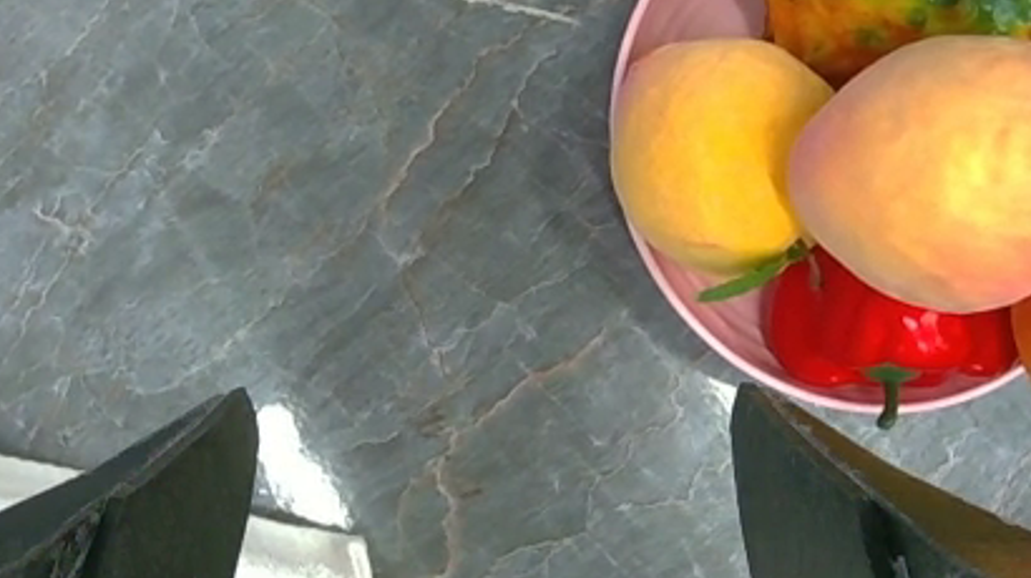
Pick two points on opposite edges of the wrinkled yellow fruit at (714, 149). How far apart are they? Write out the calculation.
True size ≈ 7.0 cm
Endpoints: (689, 264), (738, 41)
Size in pixels = √((738 - 689)² + (264 - 41)²) = 228 px
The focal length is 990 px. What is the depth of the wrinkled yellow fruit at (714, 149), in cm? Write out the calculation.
Distance from the camera = focal length × true size / size in pixels = 990 × 7.0 / 228 = 30.4 cm
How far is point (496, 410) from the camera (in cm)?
35.8
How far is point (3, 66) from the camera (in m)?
0.344
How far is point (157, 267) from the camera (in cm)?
34.7
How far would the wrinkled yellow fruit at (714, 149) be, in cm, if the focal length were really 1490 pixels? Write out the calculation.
Distance from the camera = focal length × true size / size in pixels = 1490 × 7.0 / 228 = 45.7 cm
